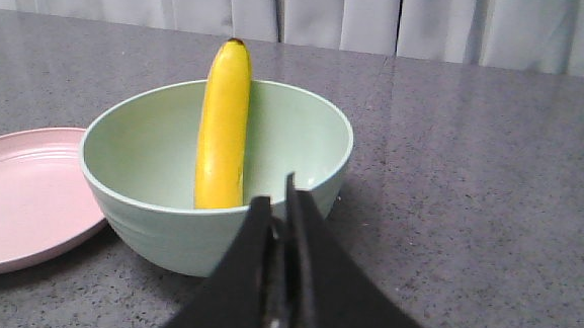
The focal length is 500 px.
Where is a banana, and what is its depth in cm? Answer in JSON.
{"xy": [226, 107], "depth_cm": 41.4}
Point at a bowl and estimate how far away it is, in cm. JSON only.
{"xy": [138, 148], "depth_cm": 42.3}
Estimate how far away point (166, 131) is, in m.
0.445
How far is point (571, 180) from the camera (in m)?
0.486
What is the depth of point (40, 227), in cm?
41.5
